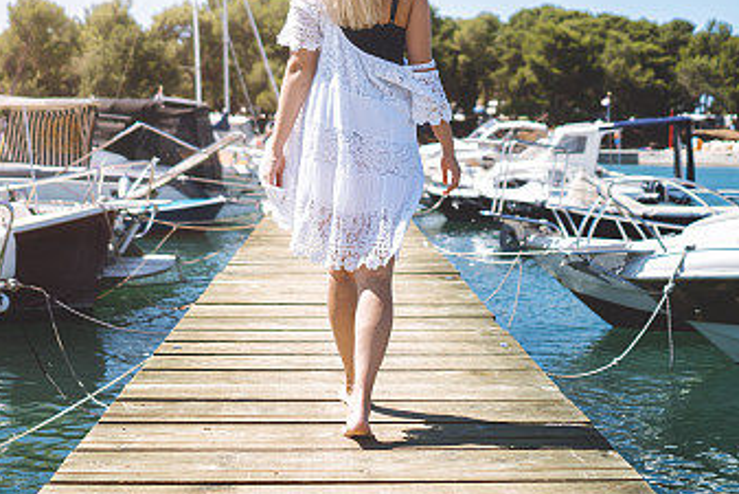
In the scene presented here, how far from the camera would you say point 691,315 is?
965cm

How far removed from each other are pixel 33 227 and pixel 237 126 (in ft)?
92.6

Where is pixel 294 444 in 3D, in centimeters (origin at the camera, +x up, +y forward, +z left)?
(-79, 377, 30)

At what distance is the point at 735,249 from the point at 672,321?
120cm

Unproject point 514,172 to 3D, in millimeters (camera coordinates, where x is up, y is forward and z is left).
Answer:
(1947, 23318, -3717)

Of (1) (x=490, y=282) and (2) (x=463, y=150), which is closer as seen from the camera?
(1) (x=490, y=282)

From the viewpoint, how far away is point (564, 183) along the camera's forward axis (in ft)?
66.3

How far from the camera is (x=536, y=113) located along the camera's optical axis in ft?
244

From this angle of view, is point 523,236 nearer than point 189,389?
No

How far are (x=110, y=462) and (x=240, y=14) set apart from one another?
61291 millimetres

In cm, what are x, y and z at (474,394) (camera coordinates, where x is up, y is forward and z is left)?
(-72, 459, -52)

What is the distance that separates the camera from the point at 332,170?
3585mm

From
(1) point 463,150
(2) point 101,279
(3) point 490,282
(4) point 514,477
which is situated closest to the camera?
(4) point 514,477

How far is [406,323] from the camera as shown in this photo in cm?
664

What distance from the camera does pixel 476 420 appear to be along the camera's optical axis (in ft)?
13.5

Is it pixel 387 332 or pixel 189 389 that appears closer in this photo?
pixel 387 332

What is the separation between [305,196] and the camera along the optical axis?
3560 millimetres

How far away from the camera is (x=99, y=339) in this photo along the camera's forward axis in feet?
40.3

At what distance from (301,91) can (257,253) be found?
7.57 meters

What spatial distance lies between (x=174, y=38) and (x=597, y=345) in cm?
5605

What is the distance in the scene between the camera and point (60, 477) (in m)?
3.37

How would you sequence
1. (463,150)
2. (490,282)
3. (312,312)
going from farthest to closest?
(463,150) > (490,282) > (312,312)

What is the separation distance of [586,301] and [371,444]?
26.9 ft
